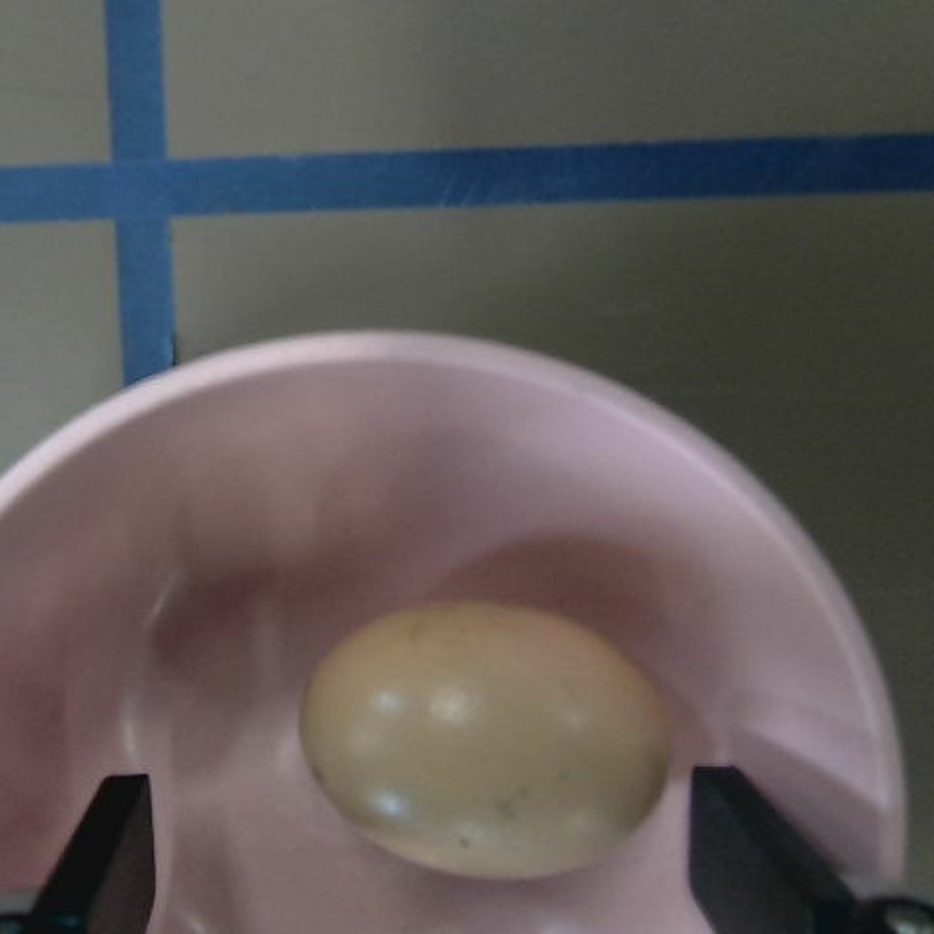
### How far must the fingertips go to be at the egg at 487,738 in inches?
1.4 inches

